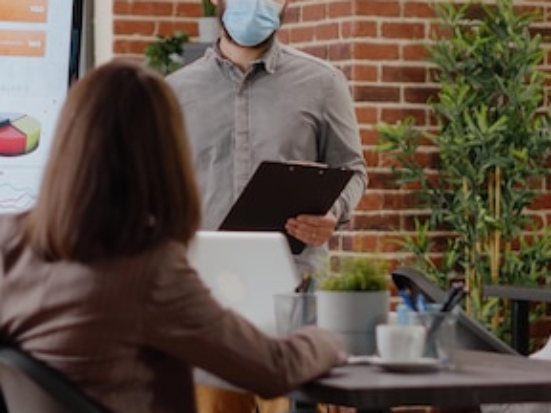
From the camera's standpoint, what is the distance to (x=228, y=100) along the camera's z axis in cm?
438

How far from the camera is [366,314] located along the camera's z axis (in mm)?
3011

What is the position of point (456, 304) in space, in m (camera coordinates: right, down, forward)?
(0.30, 0.16, 3.05)

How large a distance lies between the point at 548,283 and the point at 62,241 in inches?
183

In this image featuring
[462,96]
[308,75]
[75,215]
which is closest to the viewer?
[75,215]

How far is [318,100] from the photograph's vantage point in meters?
4.38

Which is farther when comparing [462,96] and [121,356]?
[462,96]

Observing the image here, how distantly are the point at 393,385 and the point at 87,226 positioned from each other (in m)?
0.49

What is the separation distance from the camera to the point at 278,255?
10.7 feet

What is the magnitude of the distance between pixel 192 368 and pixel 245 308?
57 centimetres

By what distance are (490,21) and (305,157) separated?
8.95 ft

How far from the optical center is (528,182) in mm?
7126

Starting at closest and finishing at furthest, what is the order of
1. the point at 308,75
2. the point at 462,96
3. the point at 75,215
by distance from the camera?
the point at 75,215, the point at 308,75, the point at 462,96

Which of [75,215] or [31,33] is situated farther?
[31,33]

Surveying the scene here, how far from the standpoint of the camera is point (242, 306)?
3214mm

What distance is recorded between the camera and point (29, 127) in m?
4.64

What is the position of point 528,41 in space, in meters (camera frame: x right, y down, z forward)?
(0.95, -0.62, 6.91)

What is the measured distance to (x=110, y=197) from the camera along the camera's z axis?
8.41ft

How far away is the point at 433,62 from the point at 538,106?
0.46m

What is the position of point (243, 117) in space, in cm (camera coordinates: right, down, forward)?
(-8, -21, 436)

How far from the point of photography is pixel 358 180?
4454 mm

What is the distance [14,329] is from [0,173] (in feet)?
6.61

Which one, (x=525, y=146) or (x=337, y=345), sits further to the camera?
(x=525, y=146)
